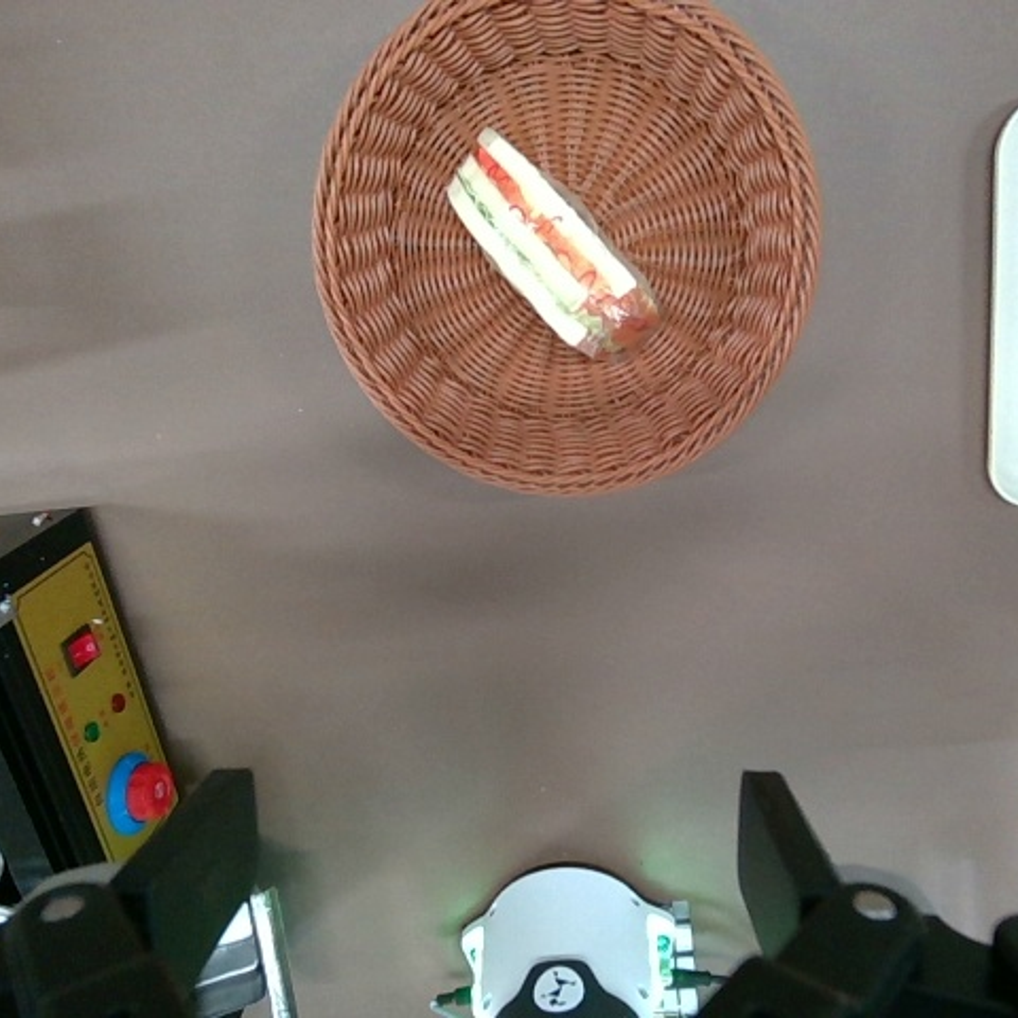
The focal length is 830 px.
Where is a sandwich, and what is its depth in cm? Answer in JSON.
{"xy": [550, 242], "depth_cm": 43.2}
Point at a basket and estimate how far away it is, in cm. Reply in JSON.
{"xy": [393, 319], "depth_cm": 52.2}
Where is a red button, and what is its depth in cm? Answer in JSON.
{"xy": [81, 650], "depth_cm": 56.2}
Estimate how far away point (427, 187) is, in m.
0.503
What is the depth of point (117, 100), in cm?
49.9
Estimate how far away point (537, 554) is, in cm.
60.3
